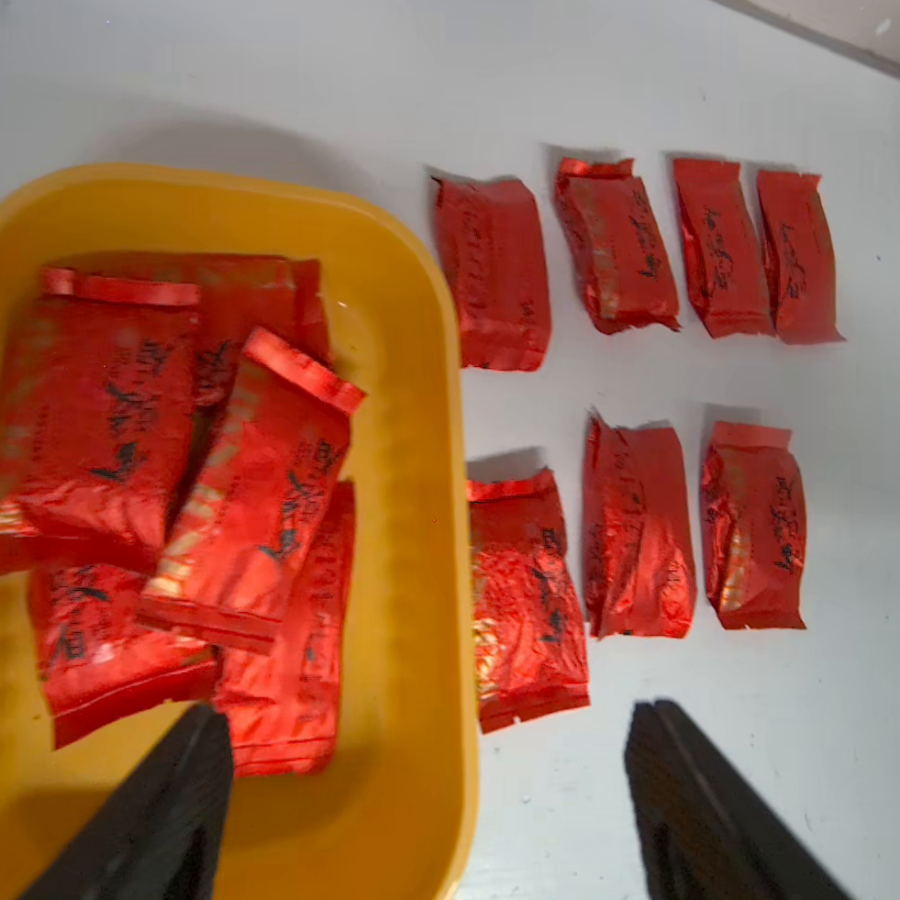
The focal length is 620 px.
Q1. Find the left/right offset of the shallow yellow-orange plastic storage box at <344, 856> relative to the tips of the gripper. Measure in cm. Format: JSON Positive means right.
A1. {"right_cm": -3.3}

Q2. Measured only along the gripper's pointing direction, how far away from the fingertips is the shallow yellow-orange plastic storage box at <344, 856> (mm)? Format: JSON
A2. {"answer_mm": 66}

